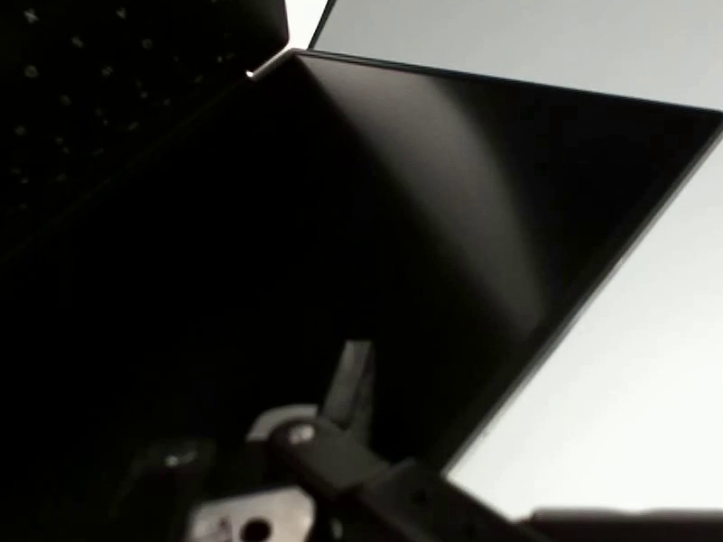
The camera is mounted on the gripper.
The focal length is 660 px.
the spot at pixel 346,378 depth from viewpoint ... 14 cm
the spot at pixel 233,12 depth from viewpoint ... 30 cm
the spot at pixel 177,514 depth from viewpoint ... 10 cm
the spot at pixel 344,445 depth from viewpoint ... 11 cm
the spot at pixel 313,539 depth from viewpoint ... 12 cm
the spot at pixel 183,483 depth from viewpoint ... 10 cm
